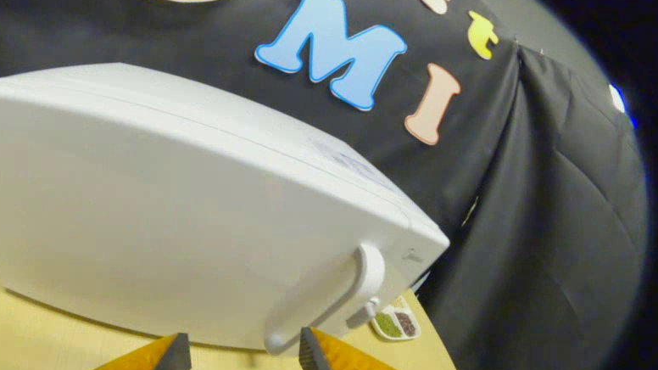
- Is the distance from the camera to the microwave seen at (178, 201) greater than the distance to the spot at (465, 223)?
[A] Yes [B] No
- B
- Camera-to-spot at (421, 175) range?
[A] 20.3 inches [B] 36.0 inches [C] 63.8 inches
- B
- How much distance separates the camera from the spot at (304, 227)?
[A] 6.9 inches [B] 3.2 inches [C] 1.5 inches [D] 14.6 inches
- A
- Given the spot at (131, 182) and the spot at (217, 47), return the one closer to the camera.
[A] the spot at (217, 47) [B] the spot at (131, 182)
- B
